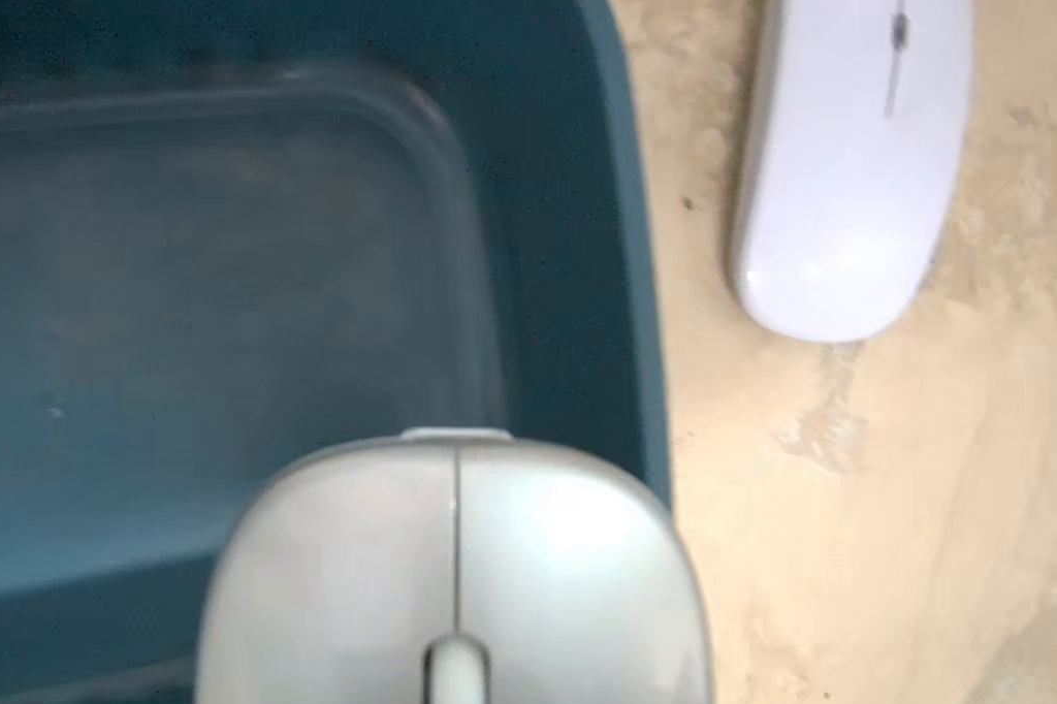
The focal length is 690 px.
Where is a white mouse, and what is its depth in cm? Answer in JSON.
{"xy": [864, 54], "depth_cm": 17.2}
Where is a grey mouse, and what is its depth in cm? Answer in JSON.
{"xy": [403, 665], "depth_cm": 6.6}
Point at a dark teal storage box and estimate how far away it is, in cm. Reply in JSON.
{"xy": [38, 188], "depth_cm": 15.1}
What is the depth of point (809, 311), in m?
0.18
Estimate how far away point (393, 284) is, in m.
0.17
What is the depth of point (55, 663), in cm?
16.1
